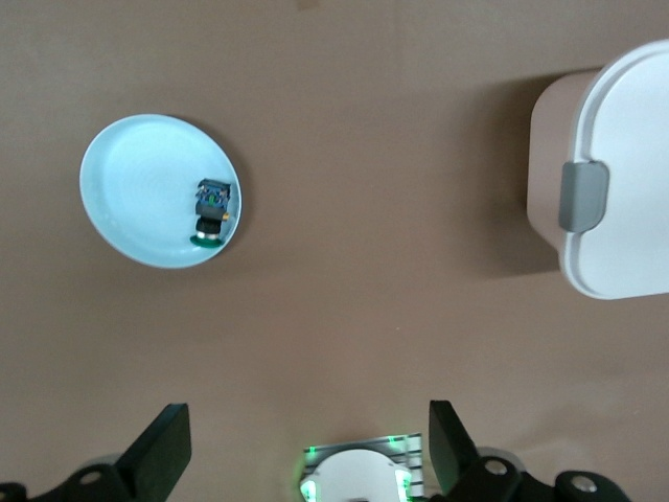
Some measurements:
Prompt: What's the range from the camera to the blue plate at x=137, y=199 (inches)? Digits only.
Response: 19.4

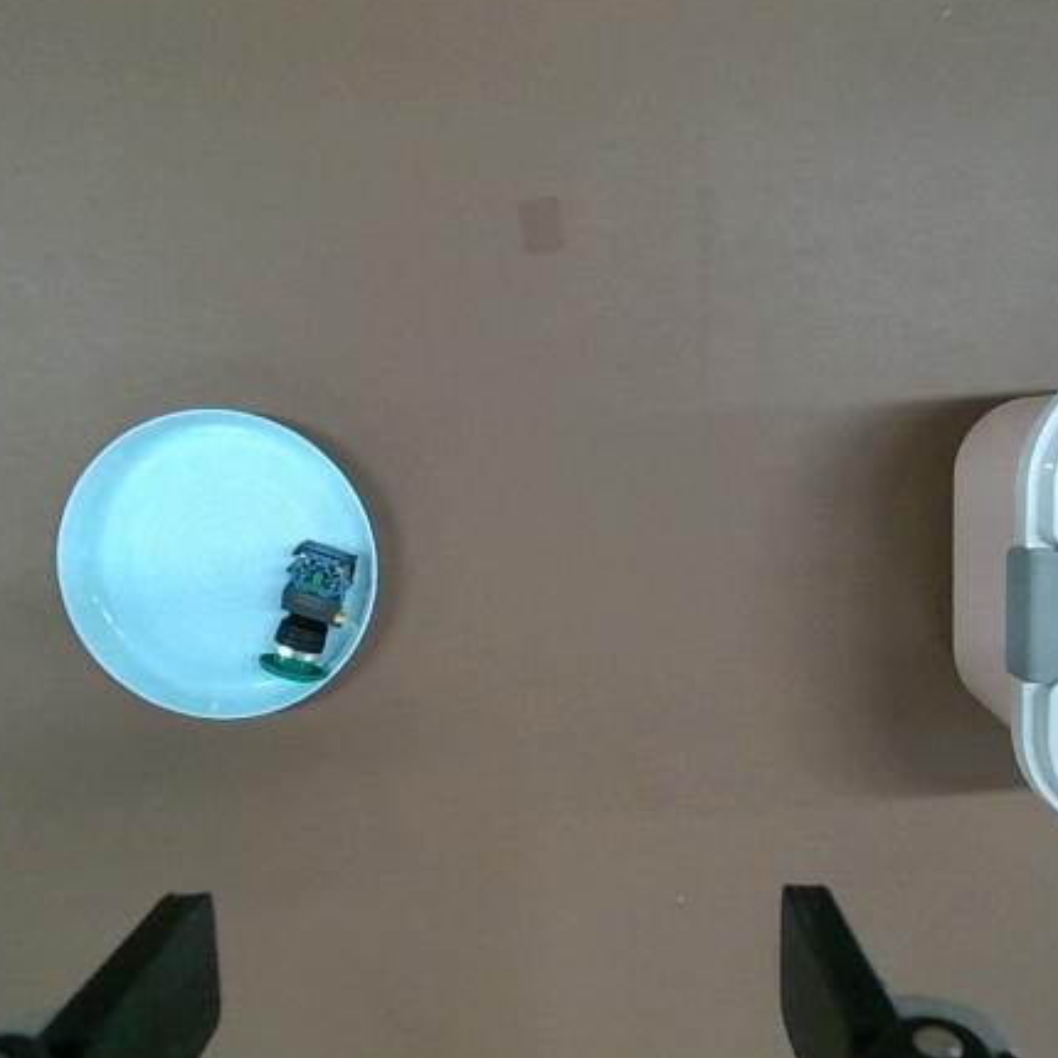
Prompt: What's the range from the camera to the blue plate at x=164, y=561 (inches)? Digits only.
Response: 22.6

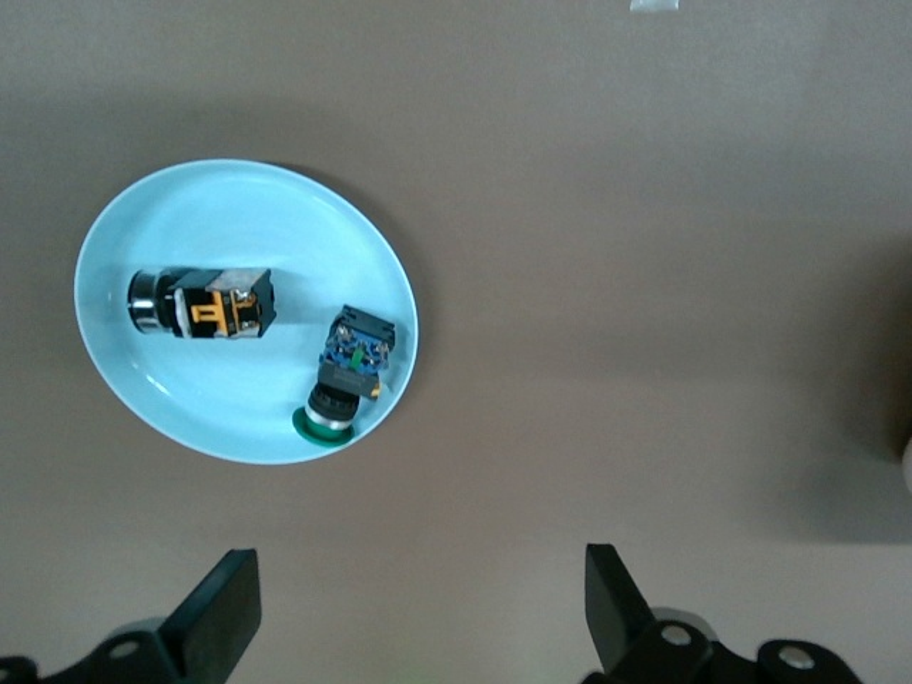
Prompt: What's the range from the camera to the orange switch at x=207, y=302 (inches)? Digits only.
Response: 11.1

